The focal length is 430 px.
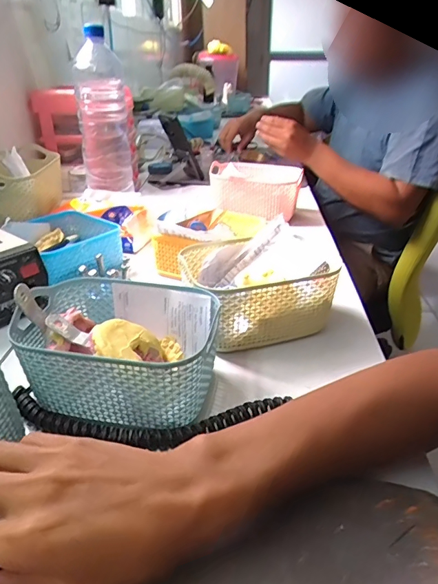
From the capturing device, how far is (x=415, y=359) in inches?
13.52

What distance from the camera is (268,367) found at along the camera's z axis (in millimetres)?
434

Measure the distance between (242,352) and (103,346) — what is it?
158 mm

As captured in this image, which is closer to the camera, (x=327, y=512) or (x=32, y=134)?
(x=327, y=512)

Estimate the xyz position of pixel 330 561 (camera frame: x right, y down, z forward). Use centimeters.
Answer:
(7.0, 16.9, 27.1)

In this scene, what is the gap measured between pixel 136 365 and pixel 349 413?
154 millimetres

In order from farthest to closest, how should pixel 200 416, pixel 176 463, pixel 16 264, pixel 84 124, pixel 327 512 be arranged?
pixel 84 124 → pixel 16 264 → pixel 200 416 → pixel 327 512 → pixel 176 463

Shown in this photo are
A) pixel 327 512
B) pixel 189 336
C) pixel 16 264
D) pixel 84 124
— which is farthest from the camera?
pixel 84 124

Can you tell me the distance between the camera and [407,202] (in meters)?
0.96

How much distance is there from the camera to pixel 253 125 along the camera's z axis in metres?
1.05

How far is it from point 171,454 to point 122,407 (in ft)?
0.30

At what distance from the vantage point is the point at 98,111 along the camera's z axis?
704 mm

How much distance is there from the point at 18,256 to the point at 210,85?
5.469 ft

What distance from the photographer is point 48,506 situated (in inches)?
8.60

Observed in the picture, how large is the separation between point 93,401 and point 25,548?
14.6 cm

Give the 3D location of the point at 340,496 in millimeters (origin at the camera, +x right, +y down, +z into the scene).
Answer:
(86, 145, 306)

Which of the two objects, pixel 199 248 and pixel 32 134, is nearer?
pixel 199 248

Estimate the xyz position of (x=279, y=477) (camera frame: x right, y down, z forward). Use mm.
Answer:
(37, 113, 263)

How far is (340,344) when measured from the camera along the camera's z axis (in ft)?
1.55

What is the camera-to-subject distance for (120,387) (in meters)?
0.34

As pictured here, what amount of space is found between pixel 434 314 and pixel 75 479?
2.08 m

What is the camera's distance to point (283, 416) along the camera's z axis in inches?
11.40

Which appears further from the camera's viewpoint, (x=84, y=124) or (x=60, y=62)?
(x=60, y=62)
